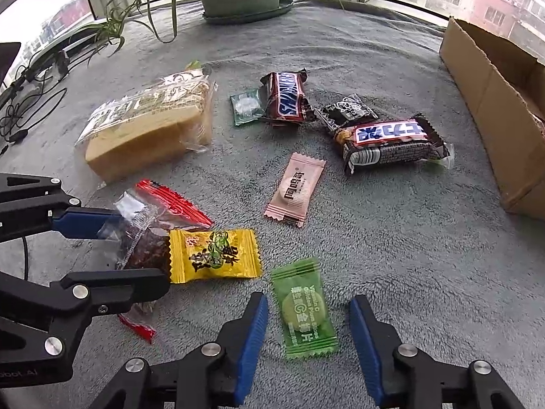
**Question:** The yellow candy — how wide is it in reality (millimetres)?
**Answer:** 23

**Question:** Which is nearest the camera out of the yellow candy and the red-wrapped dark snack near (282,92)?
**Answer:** yellow candy

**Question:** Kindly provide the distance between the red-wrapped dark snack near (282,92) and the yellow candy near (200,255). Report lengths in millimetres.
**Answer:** 125

